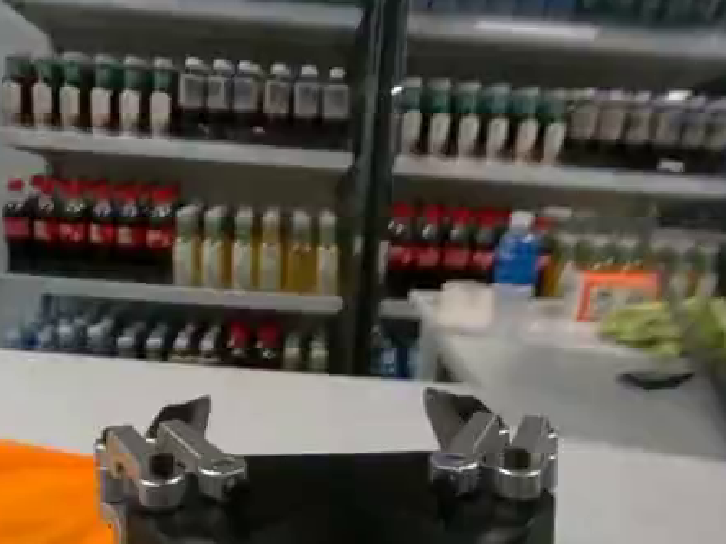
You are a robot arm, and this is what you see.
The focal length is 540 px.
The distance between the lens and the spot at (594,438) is 21.9 in.
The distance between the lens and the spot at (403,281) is 55.4 in.
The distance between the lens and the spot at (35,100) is 49.5 in.
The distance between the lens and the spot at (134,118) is 50.9 in.
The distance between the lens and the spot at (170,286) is 51.0 in.
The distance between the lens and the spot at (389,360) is 56.4 in.
